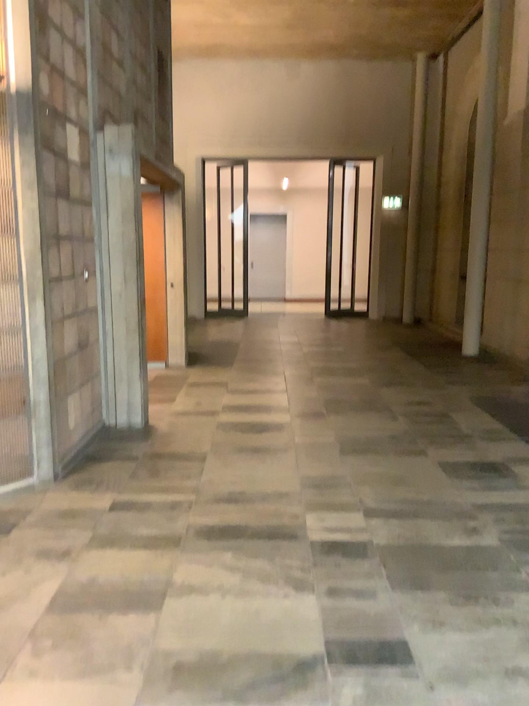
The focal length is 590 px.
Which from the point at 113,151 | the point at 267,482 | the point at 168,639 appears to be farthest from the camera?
the point at 113,151

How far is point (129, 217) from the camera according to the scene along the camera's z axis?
14.7 ft

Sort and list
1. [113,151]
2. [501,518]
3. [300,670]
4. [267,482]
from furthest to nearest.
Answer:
[113,151] > [267,482] > [501,518] > [300,670]

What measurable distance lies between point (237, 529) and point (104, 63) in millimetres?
3590

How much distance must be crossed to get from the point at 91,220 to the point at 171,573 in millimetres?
2665

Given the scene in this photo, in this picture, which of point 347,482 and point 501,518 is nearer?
point 501,518

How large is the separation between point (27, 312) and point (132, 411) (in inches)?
58.9

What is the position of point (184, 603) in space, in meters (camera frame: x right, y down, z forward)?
(-0.31, 1.01, 2.30)

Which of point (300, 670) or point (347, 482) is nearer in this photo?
point (300, 670)

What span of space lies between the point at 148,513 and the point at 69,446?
968 millimetres

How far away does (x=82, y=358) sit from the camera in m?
4.04

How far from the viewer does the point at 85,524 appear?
2.97 meters

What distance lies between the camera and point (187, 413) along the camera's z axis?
497cm

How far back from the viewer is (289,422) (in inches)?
186

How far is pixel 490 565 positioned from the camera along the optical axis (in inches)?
102

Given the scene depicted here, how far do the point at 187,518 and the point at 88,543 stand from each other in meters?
0.51

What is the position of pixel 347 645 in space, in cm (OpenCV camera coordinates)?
(29, 105, 206)

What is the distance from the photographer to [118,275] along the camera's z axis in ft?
14.6

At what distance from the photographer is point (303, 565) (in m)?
2.58

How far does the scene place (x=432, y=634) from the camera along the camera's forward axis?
213 centimetres

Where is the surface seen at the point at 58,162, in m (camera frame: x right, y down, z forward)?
(-1.25, -1.11, 3.55)

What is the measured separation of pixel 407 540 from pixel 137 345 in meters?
2.59

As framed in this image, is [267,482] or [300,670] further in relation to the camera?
[267,482]
